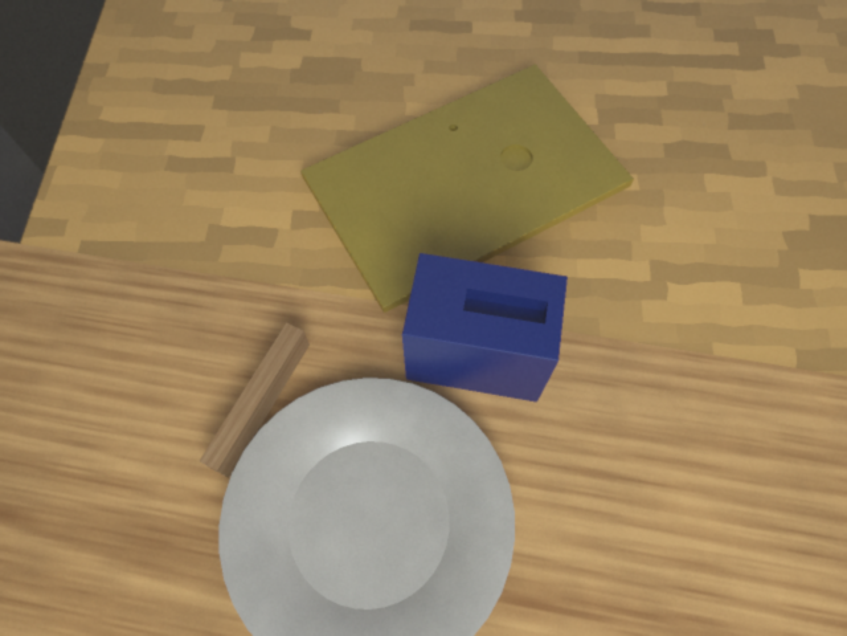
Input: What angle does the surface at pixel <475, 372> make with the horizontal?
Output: about 90°
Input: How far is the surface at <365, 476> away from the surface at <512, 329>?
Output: about 4.6 inches
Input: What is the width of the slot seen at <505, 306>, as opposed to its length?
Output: about 0.5 inches
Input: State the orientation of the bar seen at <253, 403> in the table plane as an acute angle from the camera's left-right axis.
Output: about 64°
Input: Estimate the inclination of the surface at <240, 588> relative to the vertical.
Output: about 78°
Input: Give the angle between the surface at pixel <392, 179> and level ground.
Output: about 0°
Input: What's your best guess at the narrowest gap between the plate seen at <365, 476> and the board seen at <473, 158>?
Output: about 1.9 inches
